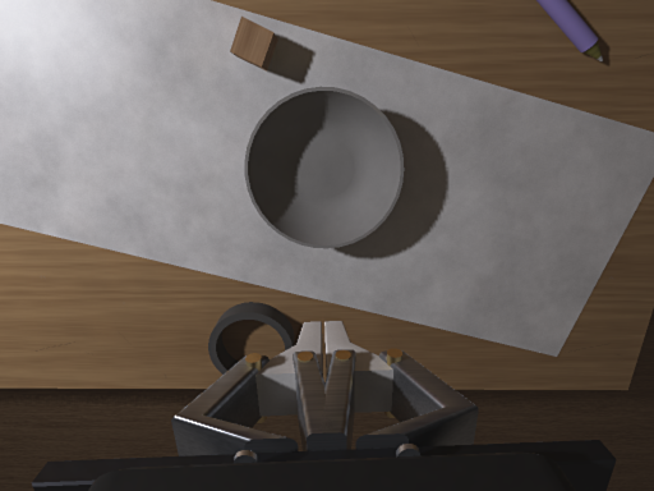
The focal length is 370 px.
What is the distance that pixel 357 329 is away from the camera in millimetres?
423

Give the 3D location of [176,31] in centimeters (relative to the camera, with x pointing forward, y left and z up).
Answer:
(32.9, 13.4, 19.0)

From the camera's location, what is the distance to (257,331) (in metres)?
0.425

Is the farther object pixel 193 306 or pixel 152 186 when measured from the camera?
pixel 193 306

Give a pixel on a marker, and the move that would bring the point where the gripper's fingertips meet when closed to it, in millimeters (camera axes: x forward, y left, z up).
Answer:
(572, 26), offset (181, -211, 221)

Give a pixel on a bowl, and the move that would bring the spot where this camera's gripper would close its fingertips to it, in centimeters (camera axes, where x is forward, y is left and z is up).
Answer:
(323, 168), offset (22.9, 0.2, 11.0)

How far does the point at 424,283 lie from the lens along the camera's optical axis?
1.328ft

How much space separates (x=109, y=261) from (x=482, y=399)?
1.346m

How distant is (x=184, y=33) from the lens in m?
0.329

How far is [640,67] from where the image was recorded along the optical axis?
0.337 metres

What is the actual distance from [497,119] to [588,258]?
18.4cm

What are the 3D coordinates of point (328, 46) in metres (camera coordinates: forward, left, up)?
(0.332, -0.002, 0.179)

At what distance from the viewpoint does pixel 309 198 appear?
0.371m

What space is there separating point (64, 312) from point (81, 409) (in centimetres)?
123.5

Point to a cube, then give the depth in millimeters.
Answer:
(254, 44), 306 millimeters

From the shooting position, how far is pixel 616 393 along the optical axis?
1328mm

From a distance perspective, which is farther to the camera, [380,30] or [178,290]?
[178,290]

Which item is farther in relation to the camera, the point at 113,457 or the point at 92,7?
the point at 113,457

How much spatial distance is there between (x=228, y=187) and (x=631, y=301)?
0.457 metres

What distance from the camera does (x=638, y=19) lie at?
326mm
